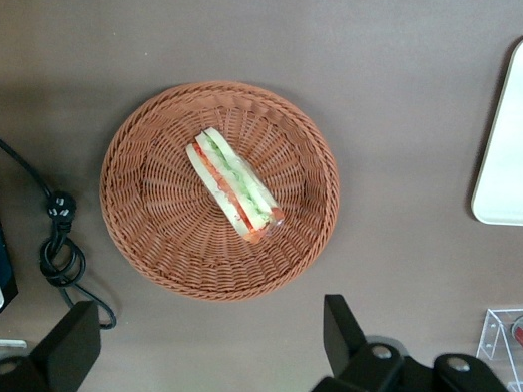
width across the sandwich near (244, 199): 2 in
